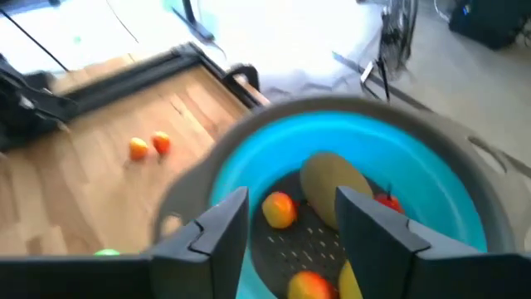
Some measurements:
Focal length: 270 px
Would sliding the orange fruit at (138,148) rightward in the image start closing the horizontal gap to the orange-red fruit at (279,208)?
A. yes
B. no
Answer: A. yes
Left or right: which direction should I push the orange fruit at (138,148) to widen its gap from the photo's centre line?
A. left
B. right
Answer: A. left
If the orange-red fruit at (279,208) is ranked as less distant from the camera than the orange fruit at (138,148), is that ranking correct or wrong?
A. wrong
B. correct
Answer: B. correct
